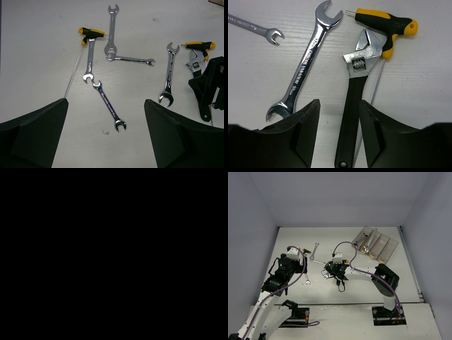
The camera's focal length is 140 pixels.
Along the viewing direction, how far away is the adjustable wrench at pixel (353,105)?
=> 17.7 cm
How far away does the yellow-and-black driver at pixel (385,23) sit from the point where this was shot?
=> 16.4 cm
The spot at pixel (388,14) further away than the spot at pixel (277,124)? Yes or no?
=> yes
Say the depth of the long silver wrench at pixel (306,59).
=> 17.8 cm
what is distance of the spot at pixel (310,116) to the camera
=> 10.5 cm
